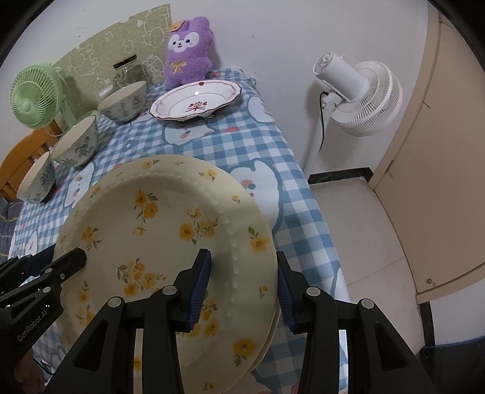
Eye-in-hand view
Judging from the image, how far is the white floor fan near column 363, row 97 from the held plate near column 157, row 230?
~58.3 centimetres
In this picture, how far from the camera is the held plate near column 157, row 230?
~14.6 centimetres
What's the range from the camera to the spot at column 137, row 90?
~28.1 centimetres
